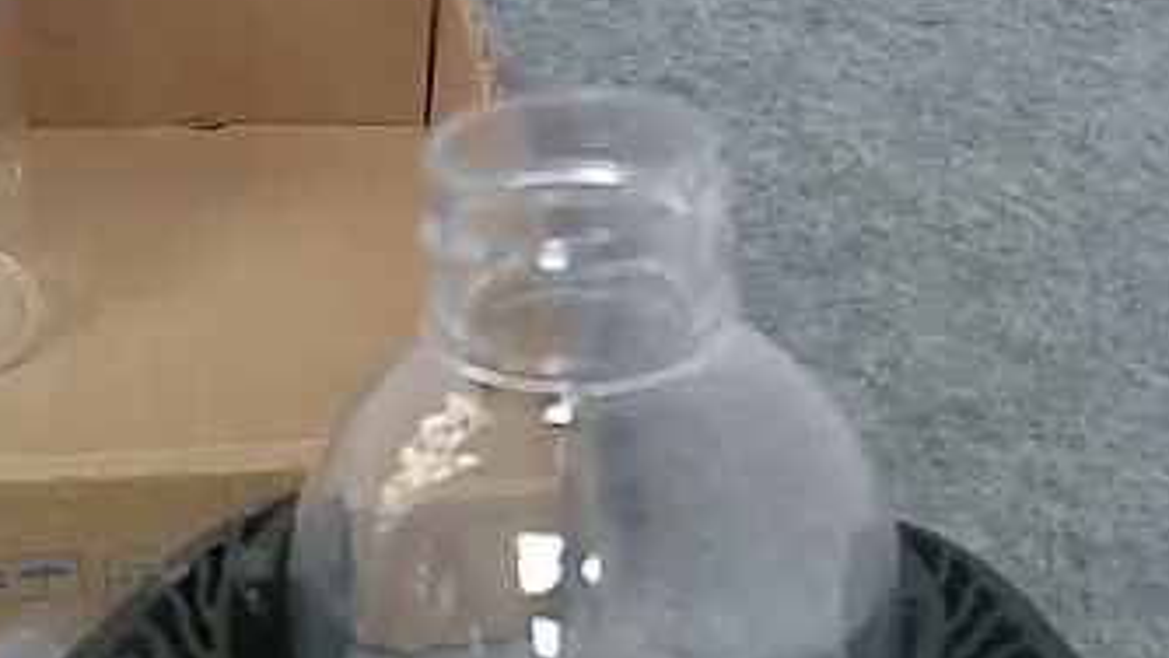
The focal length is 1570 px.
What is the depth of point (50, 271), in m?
0.431
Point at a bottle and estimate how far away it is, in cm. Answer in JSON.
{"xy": [600, 554], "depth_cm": 11.1}
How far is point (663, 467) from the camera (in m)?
0.112
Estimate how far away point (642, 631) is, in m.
0.111
